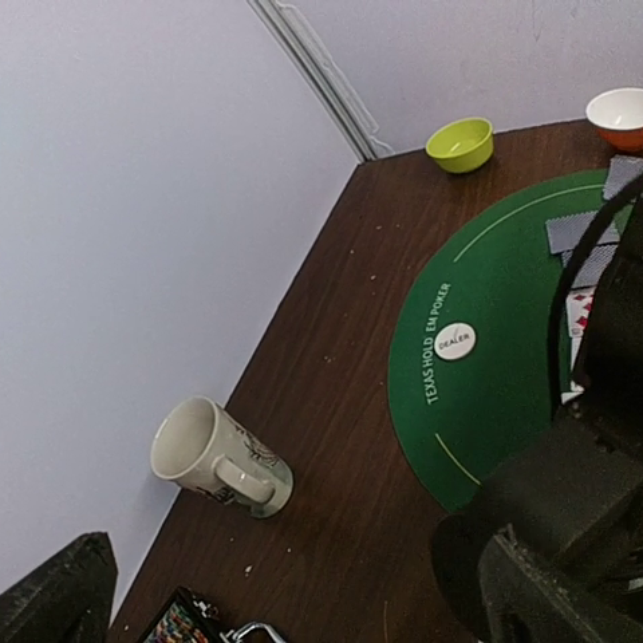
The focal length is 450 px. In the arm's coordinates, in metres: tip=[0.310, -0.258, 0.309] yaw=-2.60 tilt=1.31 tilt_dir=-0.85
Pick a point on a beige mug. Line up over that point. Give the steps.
Beige mug: at (206, 456)
Going straight down, the gripper lands at: (516, 640)
Error right in the image ≈ -0.202 m
Error up in the image ≈ 0.175 m
Image right, in the arm's axes = (cos(yaw), sin(yaw)) = (cos(-2.60), sin(-2.60)) = (-0.857, -0.516)
Image up, in the arm's axes = (-sin(yaw), cos(yaw)) = (0.516, -0.857)
Move = error right · image right + error up · image up = -0.202 · (-0.857, -0.516) + 0.175 · (0.516, -0.857) = (0.263, -0.046) m
Target = tip + move = (0.310, -0.258) + (0.263, -0.046) = (0.573, -0.304) m
Distance to move = √(0.263² + (-0.046)²) = 0.267 m
Lined up to begin with (within 0.02 m)? 0.267 ≥ 0.02, so no
